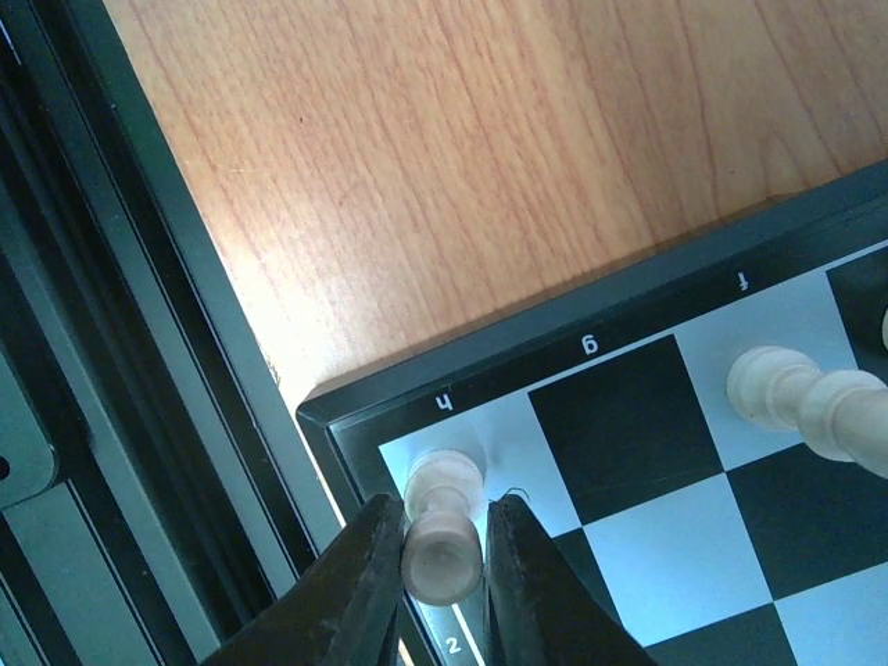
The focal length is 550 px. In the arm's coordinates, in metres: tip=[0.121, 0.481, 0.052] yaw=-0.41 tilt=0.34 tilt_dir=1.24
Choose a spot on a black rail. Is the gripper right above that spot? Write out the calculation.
Black rail: pixel (125, 458)
Spot straight below the gripper: (450, 524)
Gap right in the picture ≈ -0.083 m
Gap up in the picture ≈ -0.004 m
Picture right, in the arm's axes = (cos(yaw), sin(yaw)) = (cos(-0.41), sin(-0.41)) = (0.917, -0.399)
Picture up, in the arm's axes = (-sin(yaw), cos(yaw)) = (0.399, 0.917)
Move = gap right * picture right + gap up * picture up = -0.083 * (0.917, -0.399) + (-0.004) * (0.399, 0.917) = (-0.078, 0.029) m
Target = tip + move = (0.121, 0.481) + (-0.078, 0.029) = (0.043, 0.510) m
Distance to move = sqrt((-0.078)^2 + 0.029^2) = 0.083 m
Lined up (within 0.02 m)? 0.083 >= 0.02, so no
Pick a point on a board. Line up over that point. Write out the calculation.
Board: pixel (611, 308)
Spot straight below the gripper: (450, 524)
Gap right in the picture ≈ 0.031 m
Gap up in the picture ≈ 0.036 m
Picture right, in the arm's axes = (cos(yaw), sin(yaw)) = (cos(-0.41), sin(-0.41)) = (0.917, -0.399)
Picture up, in the arm's axes = (-sin(yaw), cos(yaw)) = (0.399, 0.917)
Move = gap right * picture right + gap up * picture up = 0.031 * (0.917, -0.399) + 0.036 * (0.399, 0.917) = (0.043, 0.021) m
Target = tip + move = (0.121, 0.481) + (0.043, 0.021) = (0.164, 0.502) m
Distance to move = sqrt(0.043^2 + 0.021^2) = 0.048 m
Lined up already (within 0.02 m)? 0.048 >= 0.02, so no
